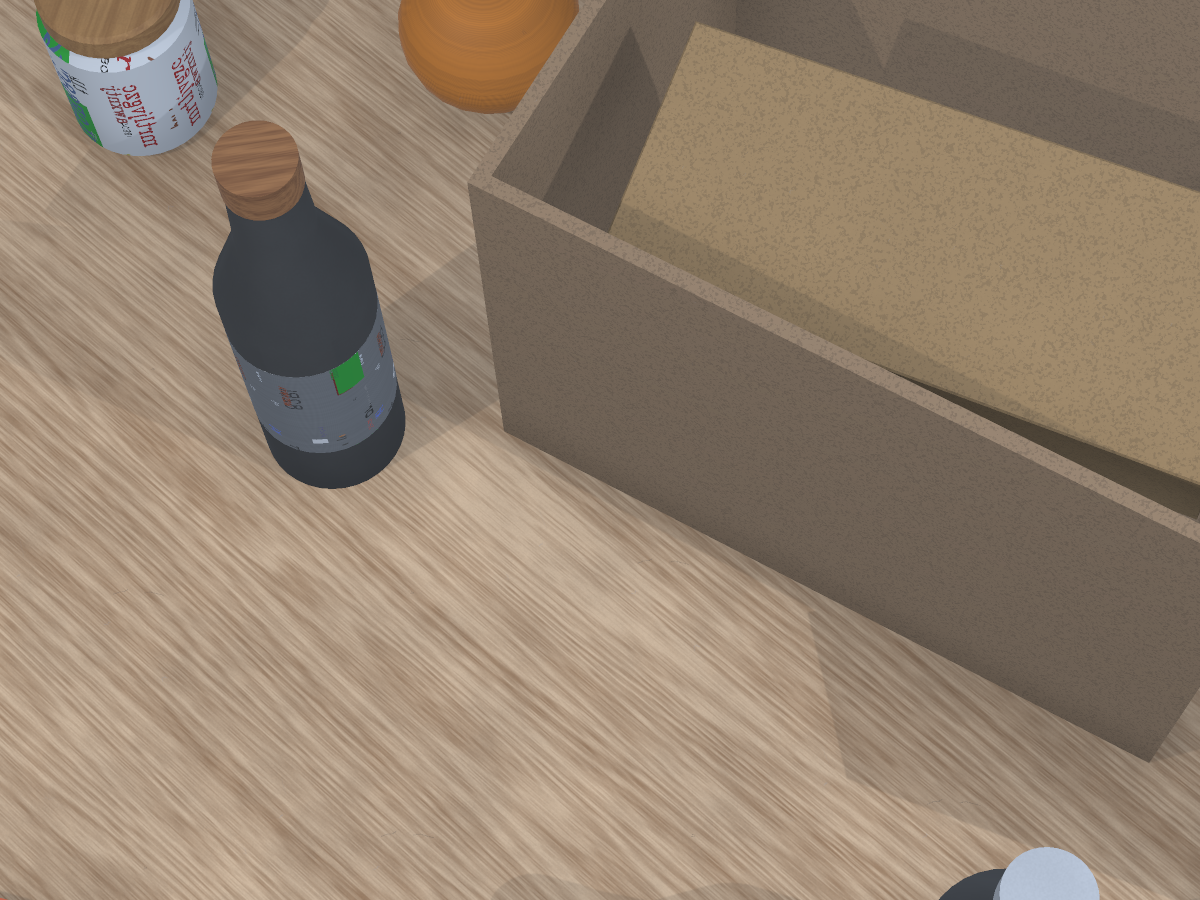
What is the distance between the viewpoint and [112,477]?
1.064 meters

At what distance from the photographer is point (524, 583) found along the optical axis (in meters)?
1.042

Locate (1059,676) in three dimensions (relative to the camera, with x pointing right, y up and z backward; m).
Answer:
(0.179, -0.088, -0.976)

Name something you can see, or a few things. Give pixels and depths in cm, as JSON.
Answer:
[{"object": "bottle", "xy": [302, 317], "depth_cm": 92.0}]

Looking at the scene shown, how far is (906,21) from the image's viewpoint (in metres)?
1.008

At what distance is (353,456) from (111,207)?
0.587ft

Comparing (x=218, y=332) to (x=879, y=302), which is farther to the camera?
(x=218, y=332)

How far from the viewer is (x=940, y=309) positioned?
0.866 meters

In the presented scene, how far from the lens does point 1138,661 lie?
3.021 feet

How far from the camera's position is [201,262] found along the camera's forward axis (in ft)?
3.617

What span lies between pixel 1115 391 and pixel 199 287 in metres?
0.432

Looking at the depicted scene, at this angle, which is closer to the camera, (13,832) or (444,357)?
(13,832)

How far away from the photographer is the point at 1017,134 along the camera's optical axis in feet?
2.859

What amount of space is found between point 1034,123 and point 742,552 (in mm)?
213

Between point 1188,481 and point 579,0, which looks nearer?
point 1188,481

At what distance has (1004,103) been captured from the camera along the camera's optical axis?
1.022 metres

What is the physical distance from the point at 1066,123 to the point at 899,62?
0.075 meters

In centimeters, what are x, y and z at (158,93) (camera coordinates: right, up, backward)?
(-18.9, 15.3, -107.6)
